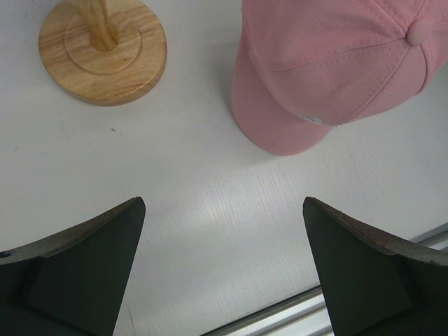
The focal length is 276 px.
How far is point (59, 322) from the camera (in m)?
0.077
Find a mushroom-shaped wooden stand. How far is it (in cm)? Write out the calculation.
Location: (104, 53)
Endpoints: (39, 53), (167, 53)
Apparent size = 167 − 39 = 128 px
Physical size ≈ 15.2 cm
Depth = focal length × physical size ÷ apparent size = 276 × 15.2 ÷ 128 = 32.8 cm
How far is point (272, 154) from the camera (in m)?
0.373
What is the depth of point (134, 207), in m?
0.136
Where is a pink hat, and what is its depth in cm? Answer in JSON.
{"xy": [329, 64], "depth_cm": 19.1}
